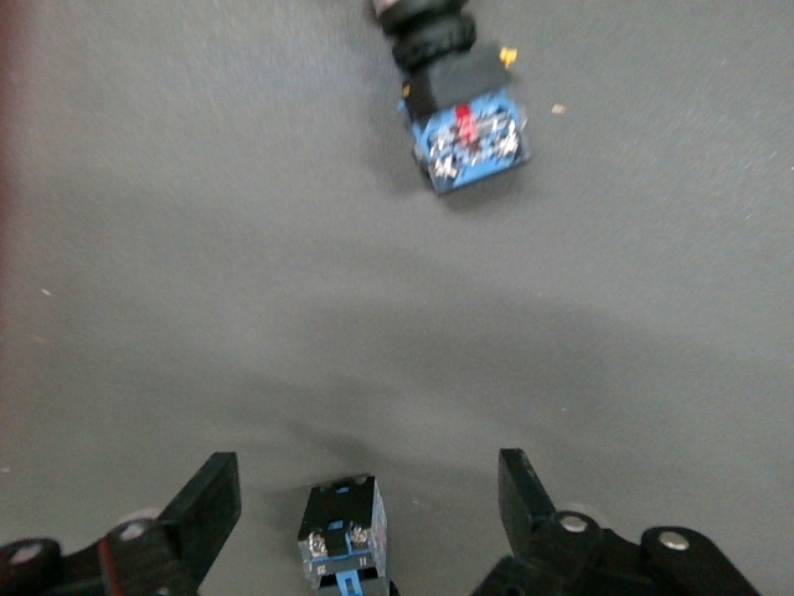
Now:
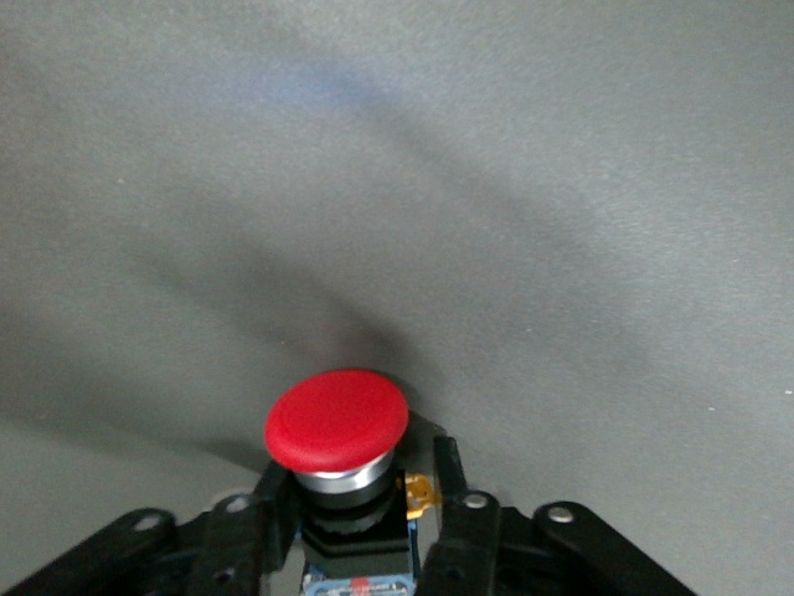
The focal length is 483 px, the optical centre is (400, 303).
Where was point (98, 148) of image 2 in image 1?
out of view
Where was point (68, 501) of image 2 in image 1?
[191, 197]
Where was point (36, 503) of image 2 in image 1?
[167, 207]
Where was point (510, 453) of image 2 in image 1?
[554, 23]
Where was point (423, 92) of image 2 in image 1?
out of view
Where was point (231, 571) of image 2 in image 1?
on the gripper
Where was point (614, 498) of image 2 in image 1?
[670, 47]
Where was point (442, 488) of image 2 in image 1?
on the gripper
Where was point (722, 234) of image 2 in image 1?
out of view
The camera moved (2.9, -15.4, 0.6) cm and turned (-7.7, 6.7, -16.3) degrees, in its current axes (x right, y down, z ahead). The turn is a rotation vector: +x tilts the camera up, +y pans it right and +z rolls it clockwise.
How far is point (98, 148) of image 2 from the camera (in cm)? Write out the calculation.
Same point in image 1: out of view, so can't triangulate
Depth ≈ 11.9 cm
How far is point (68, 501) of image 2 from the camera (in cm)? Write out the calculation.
Same point in image 1: (191, 197)
Lens distortion: small
Corrected for the turn = (191, 197) rotated by (7.7, -6.7, 16.3) degrees = (161, 49)
Disparity in y = 49 - 501 = -452 px
Pixels from centre = 49 - 303 = -254 px
Depth = (focal length * move down - pixels from centre * move ahead) / disparity = (483 * (-15.4) - (-254) * 0.6) / (-452) = (-7438.2 - (-152.4)) / (-452) = -7285.8 / (-452) = 16.1 cm
